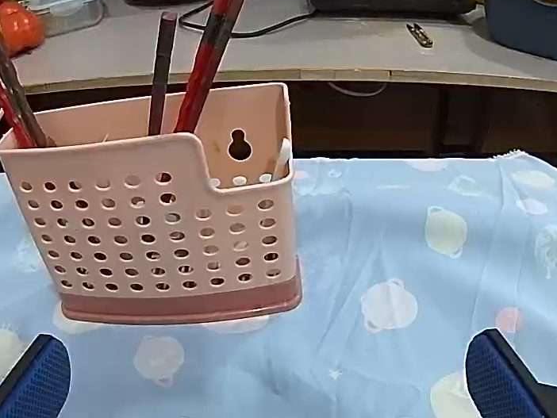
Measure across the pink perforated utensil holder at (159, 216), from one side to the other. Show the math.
Physical size ≈ 16.0 cm
Opposite edges: (139, 97), (161, 322)
Size in the image = √((161 − 139)² + (322 − 97)²) = 226 px
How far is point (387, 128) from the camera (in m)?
0.789
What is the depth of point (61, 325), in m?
0.349
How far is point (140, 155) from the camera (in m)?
0.270
